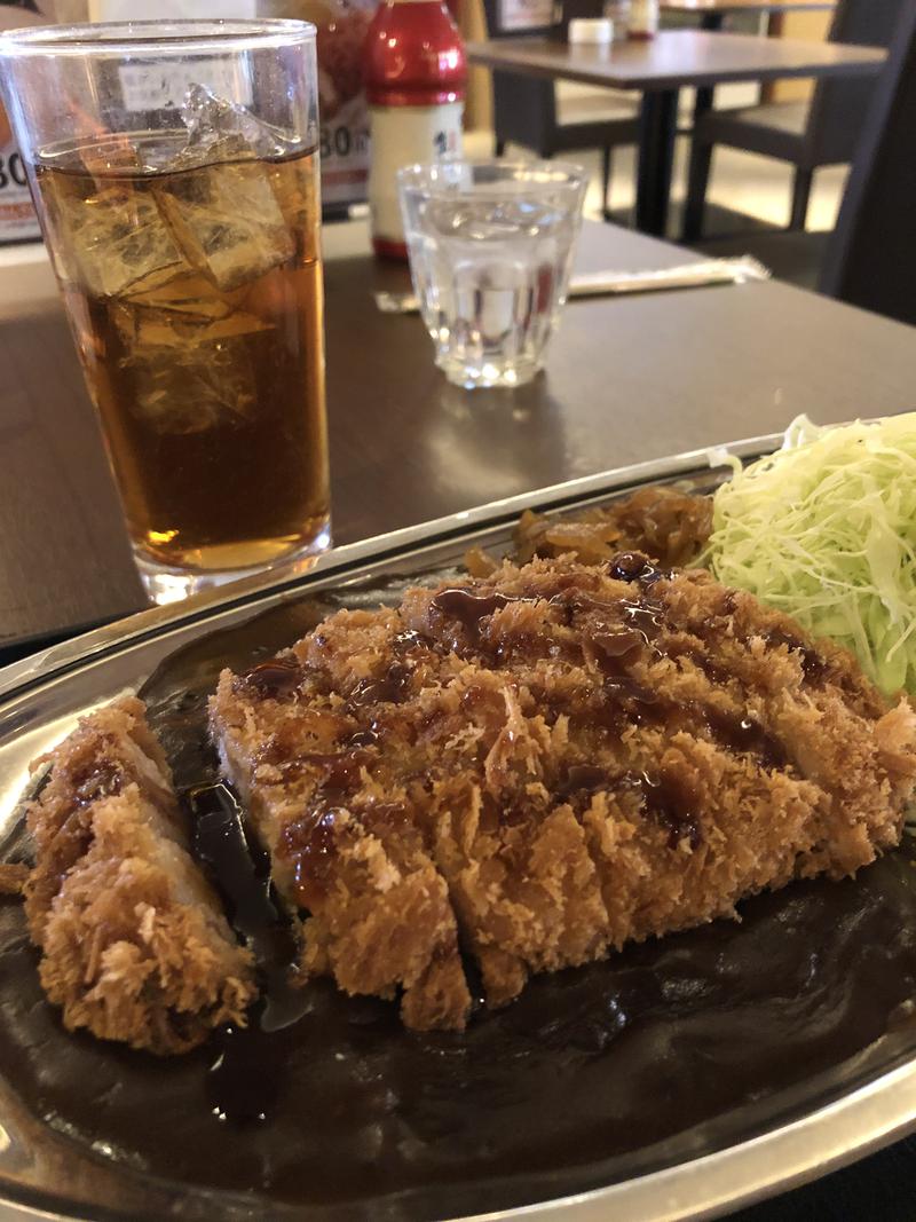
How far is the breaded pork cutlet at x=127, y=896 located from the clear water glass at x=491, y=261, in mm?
274 mm
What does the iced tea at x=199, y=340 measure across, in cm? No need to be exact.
Around 6 cm, I'd say.
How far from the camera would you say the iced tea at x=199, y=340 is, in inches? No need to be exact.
The depth is 14 in.
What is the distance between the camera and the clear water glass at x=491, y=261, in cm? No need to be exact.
47 cm.
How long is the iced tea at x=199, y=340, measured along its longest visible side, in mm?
Best guess, 115 mm.
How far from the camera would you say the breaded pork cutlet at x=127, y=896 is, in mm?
275 mm.
